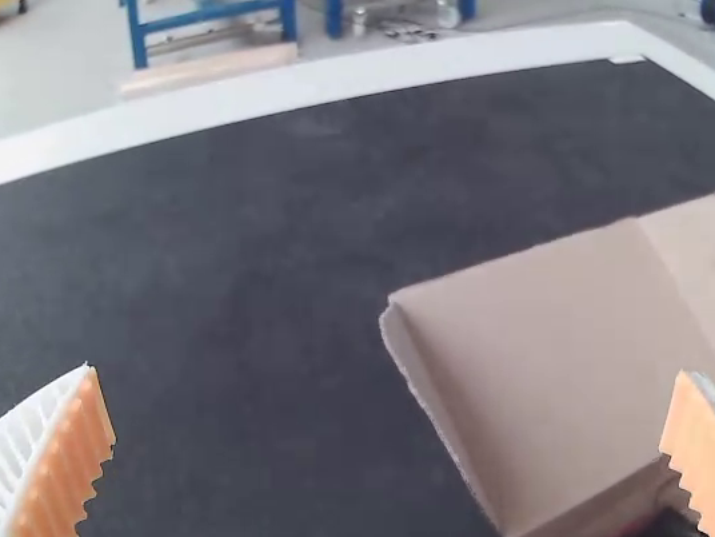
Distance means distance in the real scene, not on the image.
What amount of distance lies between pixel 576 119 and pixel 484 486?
0.61m

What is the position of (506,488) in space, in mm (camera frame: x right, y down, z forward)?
(65, 97, 307)

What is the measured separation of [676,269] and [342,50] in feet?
9.18

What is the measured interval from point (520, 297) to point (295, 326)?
0.24 metres

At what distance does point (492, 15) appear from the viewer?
340.2 centimetres

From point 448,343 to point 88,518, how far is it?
257mm

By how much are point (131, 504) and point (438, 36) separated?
2.98m

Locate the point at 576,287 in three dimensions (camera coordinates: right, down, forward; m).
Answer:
(0.110, 0.010, 0.359)

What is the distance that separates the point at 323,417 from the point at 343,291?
12.9 cm

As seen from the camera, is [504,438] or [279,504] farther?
[279,504]

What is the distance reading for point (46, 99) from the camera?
2921 mm

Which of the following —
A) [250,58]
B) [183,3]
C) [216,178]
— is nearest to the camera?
[216,178]

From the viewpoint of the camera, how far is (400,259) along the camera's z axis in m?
0.61

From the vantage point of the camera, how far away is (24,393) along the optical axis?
0.49 metres

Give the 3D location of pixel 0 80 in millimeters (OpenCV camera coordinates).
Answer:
(-1842, -952, 3221)

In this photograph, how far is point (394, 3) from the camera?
3437 mm

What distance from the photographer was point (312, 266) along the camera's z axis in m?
0.61

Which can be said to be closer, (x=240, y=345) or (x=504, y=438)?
(x=504, y=438)

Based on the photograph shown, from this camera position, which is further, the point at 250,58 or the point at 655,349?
the point at 250,58

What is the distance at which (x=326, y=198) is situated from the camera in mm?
688

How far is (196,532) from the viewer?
405 millimetres

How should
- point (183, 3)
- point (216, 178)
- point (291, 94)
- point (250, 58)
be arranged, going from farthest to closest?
1. point (183, 3)
2. point (250, 58)
3. point (291, 94)
4. point (216, 178)

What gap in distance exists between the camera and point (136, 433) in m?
0.47
